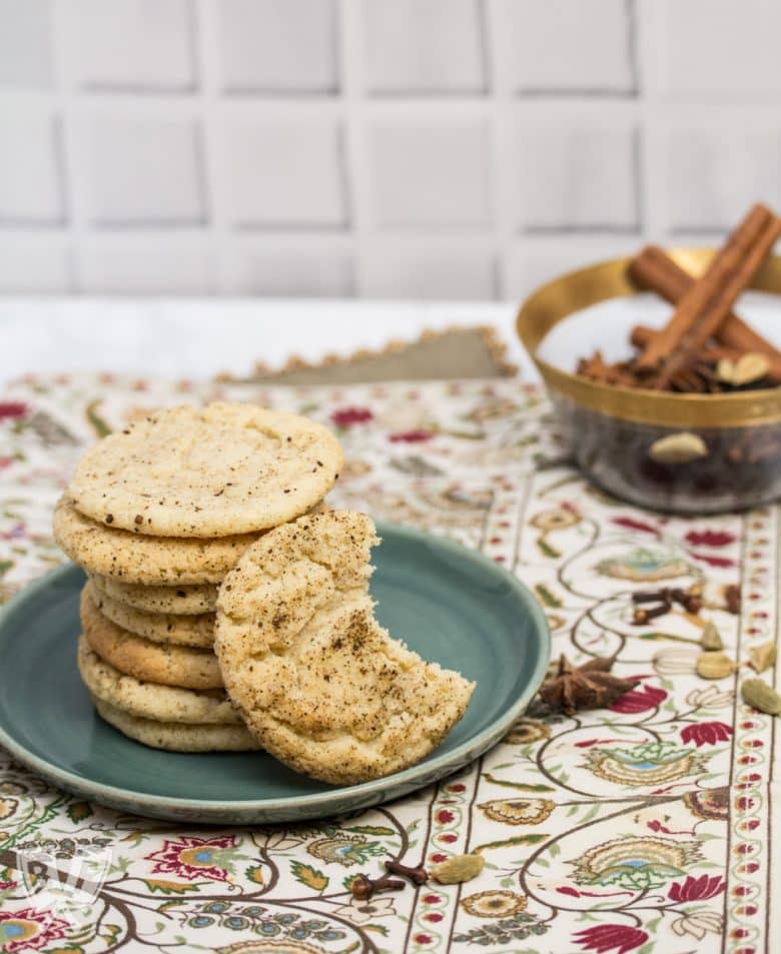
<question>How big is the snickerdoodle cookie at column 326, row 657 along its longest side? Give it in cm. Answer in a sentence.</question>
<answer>At full length, the snickerdoodle cookie at column 326, row 657 measures close to 6.8 cm.</answer>
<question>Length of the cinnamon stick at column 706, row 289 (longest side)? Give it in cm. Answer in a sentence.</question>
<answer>End to end, the cinnamon stick at column 706, row 289 spans about 7.2 cm.</answer>
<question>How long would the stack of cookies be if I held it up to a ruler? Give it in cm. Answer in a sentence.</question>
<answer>The object referred to as the stack of cookies is roughly 9.1 cm long.</answer>
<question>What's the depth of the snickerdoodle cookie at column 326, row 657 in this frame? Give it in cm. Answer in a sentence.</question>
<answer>The camera's distance to the snickerdoodle cookie at column 326, row 657 comes out to 54.1 cm.</answer>
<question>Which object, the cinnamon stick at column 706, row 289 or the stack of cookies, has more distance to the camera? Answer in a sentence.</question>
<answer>Of the cinnamon stick at column 706, row 289 and the stack of cookies, the more remote from the camera is the cinnamon stick.</answer>
